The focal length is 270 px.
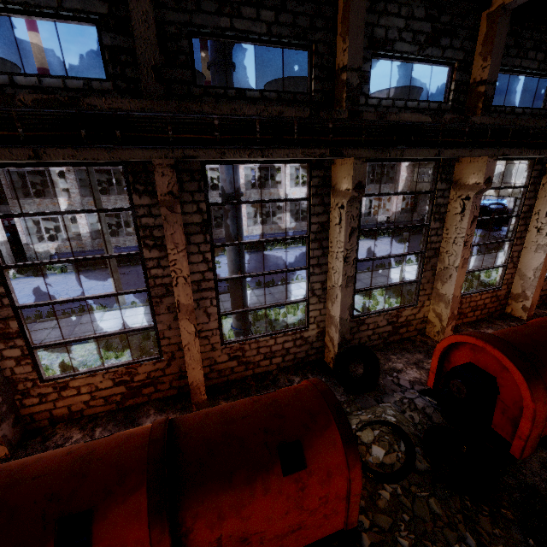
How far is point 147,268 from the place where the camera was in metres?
6.82

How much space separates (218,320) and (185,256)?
2455 millimetres

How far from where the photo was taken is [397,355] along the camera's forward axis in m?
9.63

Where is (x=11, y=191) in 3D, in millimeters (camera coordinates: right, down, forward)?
(-19815, -6239, 20688)

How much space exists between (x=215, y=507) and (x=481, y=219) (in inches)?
461

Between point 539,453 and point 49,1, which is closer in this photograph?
point 49,1

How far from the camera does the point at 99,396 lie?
7434mm

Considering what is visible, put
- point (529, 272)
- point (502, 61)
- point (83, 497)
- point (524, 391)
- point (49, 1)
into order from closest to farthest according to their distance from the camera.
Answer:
point (83, 497)
point (49, 1)
point (524, 391)
point (502, 61)
point (529, 272)

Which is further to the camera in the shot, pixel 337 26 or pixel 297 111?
pixel 337 26

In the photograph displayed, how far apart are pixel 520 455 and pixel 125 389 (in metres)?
9.67

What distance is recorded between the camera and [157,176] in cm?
539

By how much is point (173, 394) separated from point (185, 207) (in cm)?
549

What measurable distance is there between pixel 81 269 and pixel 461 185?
24.9m

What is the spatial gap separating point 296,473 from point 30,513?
11.7 ft

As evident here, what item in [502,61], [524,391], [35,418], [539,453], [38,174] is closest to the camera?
[524,391]

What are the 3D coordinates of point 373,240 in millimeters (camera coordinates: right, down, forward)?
(10364, -3425, 28469)

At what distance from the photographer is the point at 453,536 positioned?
4.84 metres

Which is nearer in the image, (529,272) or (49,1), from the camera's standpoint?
(49,1)

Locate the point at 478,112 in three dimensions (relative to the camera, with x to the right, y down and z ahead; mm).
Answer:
(5985, -4710, 7996)

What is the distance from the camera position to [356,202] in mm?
7223

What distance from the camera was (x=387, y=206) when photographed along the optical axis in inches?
1316

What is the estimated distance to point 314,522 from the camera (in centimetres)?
458

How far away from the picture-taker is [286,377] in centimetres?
877
